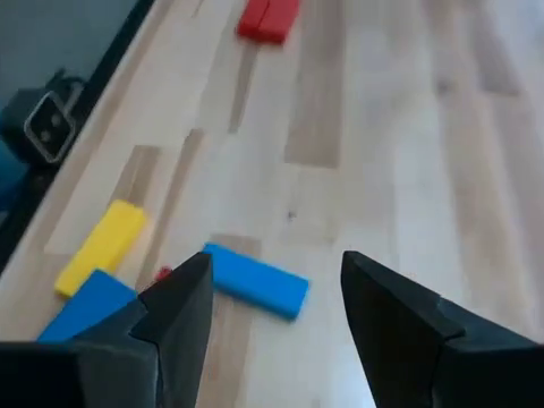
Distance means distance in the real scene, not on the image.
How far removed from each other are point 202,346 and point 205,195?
20.7cm

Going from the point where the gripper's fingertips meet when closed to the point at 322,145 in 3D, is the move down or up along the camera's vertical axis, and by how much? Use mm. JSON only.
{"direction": "up", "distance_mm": 69}

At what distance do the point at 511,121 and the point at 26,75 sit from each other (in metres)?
1.978

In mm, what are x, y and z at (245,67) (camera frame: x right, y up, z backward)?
(-28, 139, -377)

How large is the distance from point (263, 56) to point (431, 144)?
18.9 cm

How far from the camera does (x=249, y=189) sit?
0.964 ft

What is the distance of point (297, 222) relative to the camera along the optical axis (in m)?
0.279

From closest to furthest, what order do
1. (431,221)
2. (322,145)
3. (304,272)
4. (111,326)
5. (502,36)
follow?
(111,326), (304,272), (431,221), (322,145), (502,36)

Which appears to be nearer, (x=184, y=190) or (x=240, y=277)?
(x=240, y=277)

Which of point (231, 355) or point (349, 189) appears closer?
point (231, 355)

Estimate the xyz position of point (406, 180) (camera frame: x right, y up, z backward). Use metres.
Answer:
(0.107, 0.019, -0.306)

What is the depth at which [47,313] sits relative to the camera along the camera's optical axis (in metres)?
0.231

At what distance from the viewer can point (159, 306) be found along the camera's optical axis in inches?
2.77

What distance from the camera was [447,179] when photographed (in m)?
0.307

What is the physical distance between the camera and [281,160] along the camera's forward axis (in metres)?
0.312

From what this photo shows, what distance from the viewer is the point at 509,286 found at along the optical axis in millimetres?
260

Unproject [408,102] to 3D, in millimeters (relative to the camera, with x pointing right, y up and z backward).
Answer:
(126, 95, -356)

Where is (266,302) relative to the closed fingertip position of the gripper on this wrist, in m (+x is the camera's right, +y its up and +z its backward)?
(-0.005, -0.042, -0.122)

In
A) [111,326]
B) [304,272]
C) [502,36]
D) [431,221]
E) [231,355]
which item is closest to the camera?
[111,326]

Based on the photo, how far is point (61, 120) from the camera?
28.7 centimetres

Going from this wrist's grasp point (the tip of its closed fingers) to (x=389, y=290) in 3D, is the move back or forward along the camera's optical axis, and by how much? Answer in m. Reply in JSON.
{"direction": "back", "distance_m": 0.029}

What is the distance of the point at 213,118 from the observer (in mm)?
335

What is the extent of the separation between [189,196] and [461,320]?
0.241m

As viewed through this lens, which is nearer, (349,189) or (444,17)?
(349,189)

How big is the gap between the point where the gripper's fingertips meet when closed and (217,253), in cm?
14.2

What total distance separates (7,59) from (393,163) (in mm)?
2108

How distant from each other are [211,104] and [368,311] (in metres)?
0.294
